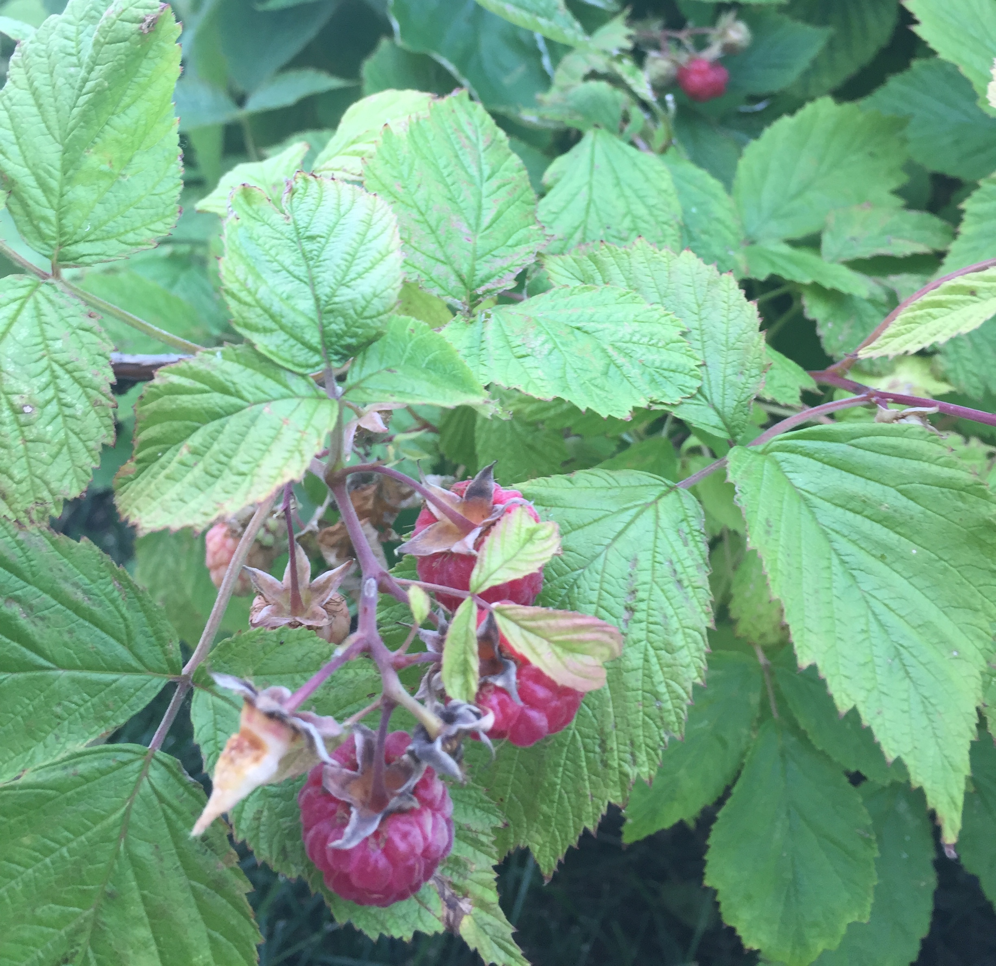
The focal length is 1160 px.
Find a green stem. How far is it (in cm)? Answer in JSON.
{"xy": [129, 319], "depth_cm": 18.8}
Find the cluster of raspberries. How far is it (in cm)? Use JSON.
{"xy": [429, 798], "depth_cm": 14.8}
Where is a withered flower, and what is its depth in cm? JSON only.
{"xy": [264, 746], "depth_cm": 13.2}
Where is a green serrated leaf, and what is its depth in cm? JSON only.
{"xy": [583, 348], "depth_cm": 17.9}
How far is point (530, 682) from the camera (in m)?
0.153
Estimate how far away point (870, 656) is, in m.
0.170
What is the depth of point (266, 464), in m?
0.150
